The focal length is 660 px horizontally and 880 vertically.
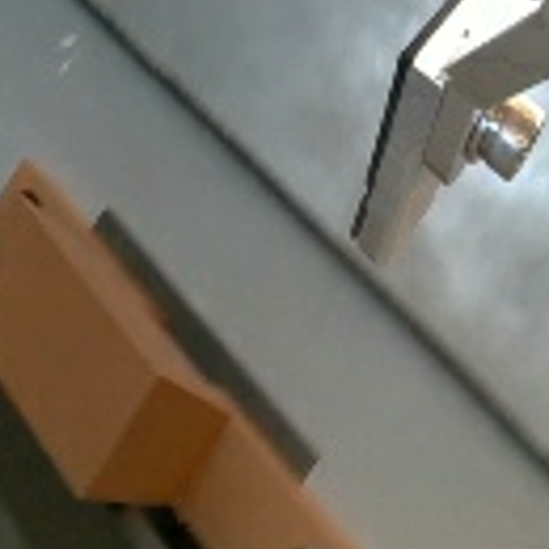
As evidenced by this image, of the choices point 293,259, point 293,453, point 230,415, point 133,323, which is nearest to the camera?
point 133,323

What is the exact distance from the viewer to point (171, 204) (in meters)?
0.373

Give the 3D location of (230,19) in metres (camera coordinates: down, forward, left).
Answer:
(-0.133, 0.451, 0.031)

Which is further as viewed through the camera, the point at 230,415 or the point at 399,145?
the point at 230,415

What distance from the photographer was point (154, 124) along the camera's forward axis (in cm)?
41.7

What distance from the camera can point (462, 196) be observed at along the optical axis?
40.0 centimetres

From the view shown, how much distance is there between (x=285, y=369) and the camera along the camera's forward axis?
330 millimetres

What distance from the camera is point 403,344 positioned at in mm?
383

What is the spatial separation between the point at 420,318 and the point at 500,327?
1.66 inches

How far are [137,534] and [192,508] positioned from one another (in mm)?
38

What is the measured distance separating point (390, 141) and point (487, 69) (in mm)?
19

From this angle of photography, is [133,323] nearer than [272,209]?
Yes

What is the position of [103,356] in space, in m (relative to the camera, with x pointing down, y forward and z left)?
(0.015, 0.163, 0.043)

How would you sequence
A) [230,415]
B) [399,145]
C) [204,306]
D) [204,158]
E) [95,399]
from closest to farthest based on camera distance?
[399,145]
[95,399]
[230,415]
[204,306]
[204,158]

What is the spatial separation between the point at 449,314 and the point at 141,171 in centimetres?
18.6

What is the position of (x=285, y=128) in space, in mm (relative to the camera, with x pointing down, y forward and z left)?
(-71, 426, -6)

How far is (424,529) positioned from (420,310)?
0.362 ft

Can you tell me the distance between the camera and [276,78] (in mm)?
435

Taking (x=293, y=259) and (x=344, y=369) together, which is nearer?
(x=344, y=369)

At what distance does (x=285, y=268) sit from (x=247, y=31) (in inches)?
5.51

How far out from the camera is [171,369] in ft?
0.598

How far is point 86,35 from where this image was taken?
0.453 metres

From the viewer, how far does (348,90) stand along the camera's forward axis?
1.396 ft
